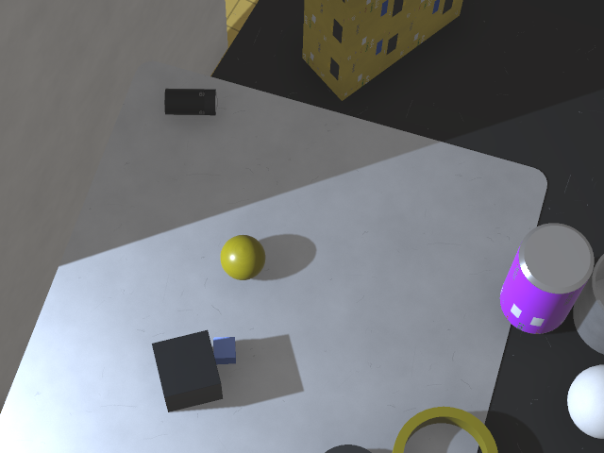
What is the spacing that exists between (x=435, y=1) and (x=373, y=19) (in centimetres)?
10.1

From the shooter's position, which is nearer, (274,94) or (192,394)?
(192,394)

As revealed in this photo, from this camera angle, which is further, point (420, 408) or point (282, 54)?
point (282, 54)

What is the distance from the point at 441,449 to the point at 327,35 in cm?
40.1

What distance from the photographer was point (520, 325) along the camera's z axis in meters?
1.35

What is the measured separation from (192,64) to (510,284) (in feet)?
3.21

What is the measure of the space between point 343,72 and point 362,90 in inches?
2.52

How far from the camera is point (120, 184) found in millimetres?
1414

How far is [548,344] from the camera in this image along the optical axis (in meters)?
1.36

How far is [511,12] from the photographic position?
4.906ft

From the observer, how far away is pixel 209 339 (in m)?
1.30

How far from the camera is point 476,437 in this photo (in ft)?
4.32

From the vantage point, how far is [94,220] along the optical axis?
1.40 m

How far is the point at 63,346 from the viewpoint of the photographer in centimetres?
135.1

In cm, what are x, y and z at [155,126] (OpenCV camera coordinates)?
(-14.5, -9.9, 143.8)

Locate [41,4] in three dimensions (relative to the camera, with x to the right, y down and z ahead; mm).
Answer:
(-280, -238, 1555)

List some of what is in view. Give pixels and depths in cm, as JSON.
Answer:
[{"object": "battery", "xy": [190, 102], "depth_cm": 142.2}, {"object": "ball", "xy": [243, 257], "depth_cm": 134.3}]
